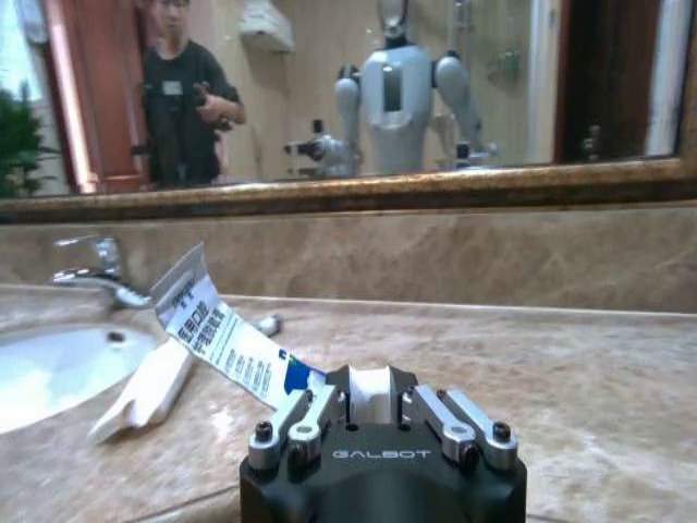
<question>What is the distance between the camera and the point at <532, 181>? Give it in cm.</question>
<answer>Maybe 55.7 centimetres.</answer>
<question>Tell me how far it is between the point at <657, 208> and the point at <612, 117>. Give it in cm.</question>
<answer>Around 98.7 centimetres, point to point.</answer>
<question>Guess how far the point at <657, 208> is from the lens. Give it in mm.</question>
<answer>524 millimetres.</answer>
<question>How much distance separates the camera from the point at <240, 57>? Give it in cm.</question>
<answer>Looks like 249.4 centimetres.</answer>
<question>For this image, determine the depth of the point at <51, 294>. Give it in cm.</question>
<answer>It's about 88.3 centimetres away.</answer>
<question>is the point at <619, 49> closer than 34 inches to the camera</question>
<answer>No.</answer>
